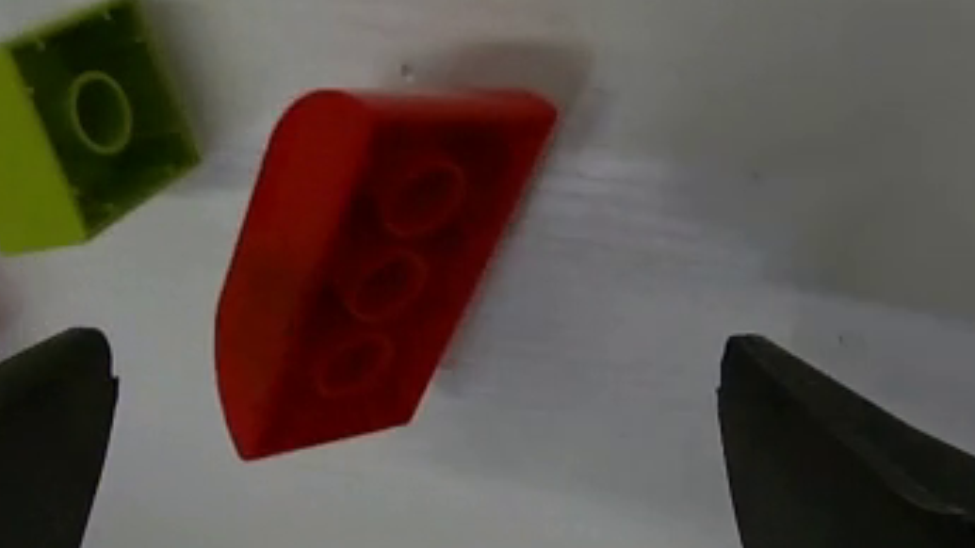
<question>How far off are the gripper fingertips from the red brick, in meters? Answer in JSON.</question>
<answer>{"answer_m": 0.014}</answer>
